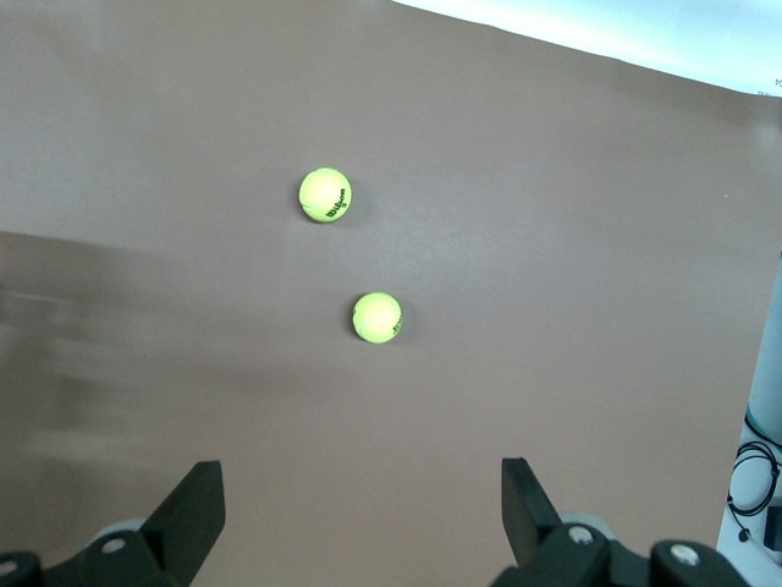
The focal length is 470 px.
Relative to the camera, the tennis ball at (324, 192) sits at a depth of 59.6 cm.
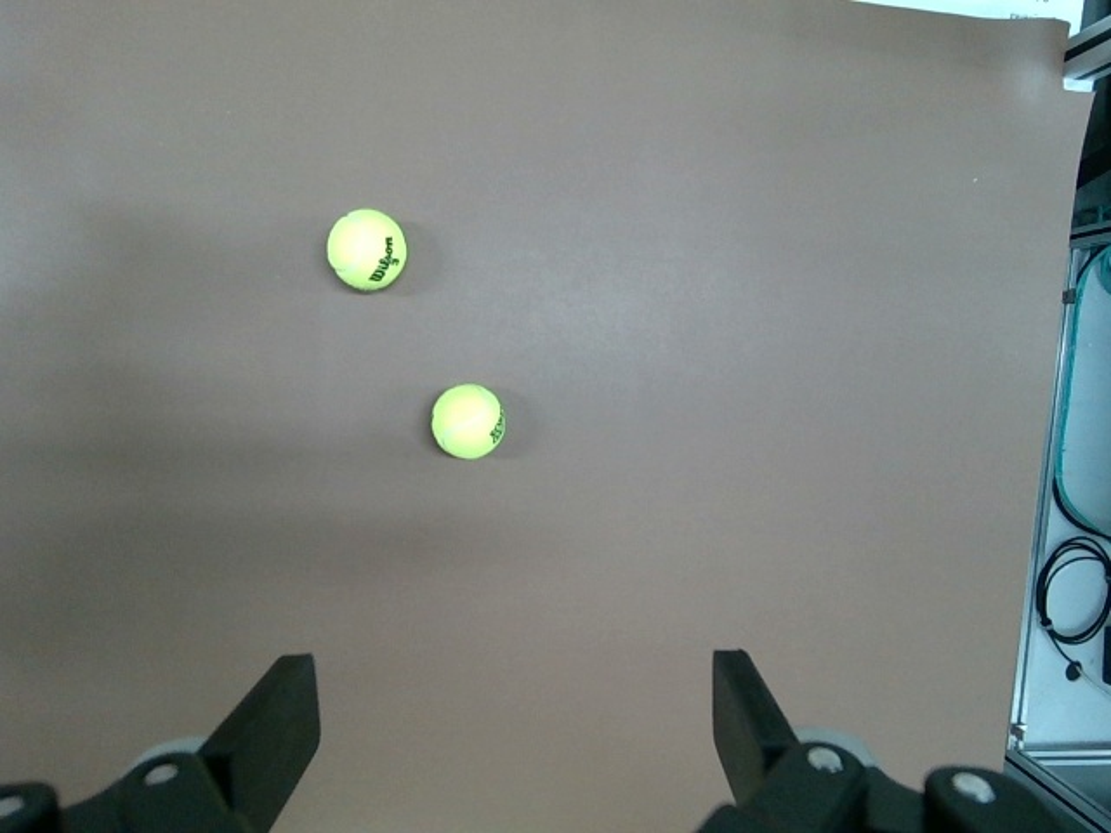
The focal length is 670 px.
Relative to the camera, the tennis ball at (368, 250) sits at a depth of 56.8 cm.
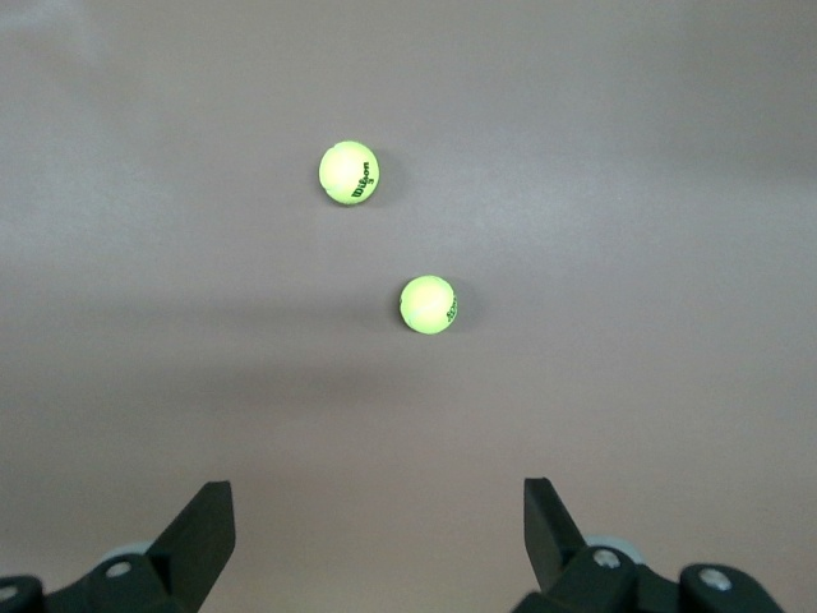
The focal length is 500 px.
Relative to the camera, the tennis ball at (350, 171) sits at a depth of 53.8 cm.
